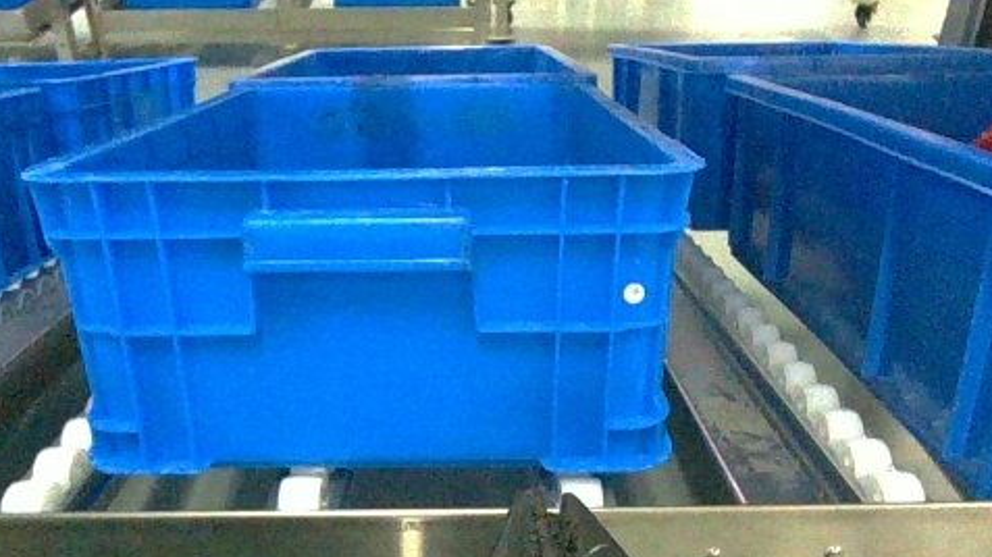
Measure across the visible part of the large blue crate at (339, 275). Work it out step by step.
Real span ≈ 29.2 cm
Edges: (65, 275), (670, 275)
Span in pixels = 670 - 65 = 605 px
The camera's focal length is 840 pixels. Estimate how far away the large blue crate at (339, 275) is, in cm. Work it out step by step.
Distance from the camera = focal length * real span / span in pixels = 840 * 29.2 / 605 = 40.5 cm
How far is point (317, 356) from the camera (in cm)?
41.7
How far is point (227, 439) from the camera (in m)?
0.439
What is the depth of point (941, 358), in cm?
45.4
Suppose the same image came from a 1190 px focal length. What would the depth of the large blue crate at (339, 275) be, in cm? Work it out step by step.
Distance from the camera = focal length * real span / span in pixels = 1190 * 29.2 / 605 = 57.4 cm
